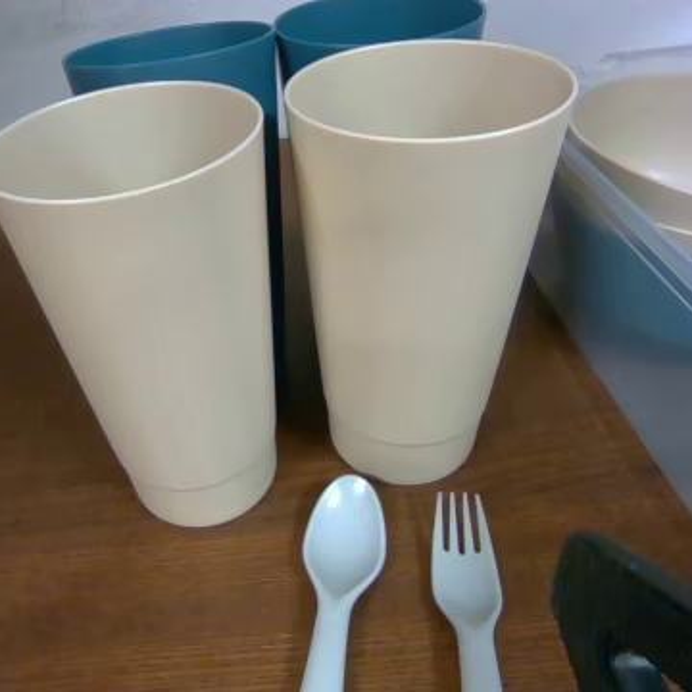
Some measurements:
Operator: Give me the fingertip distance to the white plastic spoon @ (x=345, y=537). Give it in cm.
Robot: Estimated at 17.2cm.
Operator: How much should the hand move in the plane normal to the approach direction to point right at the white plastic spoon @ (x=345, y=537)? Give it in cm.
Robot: You'd move 3.4cm right and 11.2cm down.
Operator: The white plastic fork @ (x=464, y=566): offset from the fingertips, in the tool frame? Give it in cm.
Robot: Shift 8.0cm right, 11.3cm down and 11.2cm forward.
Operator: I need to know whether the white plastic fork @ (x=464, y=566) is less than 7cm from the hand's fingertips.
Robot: no
